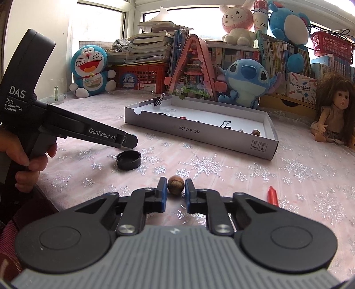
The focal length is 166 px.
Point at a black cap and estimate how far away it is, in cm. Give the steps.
Pixel: (128, 160)
Edge pixels: (116, 162), (141, 158)
Apparent span = sqrt((141 - 116)^2 + (162 - 158)^2) = 25 px
Physical span ≈ 3.2 cm
Distance from the camera = focal length * physical span / apparent span = 166 * 3.2 / 25 = 21.2 cm
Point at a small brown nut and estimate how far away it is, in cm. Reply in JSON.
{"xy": [175, 184], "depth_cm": 14.7}
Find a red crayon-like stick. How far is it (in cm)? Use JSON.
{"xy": [272, 196], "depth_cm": 15.6}
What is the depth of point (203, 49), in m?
0.474
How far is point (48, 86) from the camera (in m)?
0.509
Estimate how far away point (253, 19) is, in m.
0.510
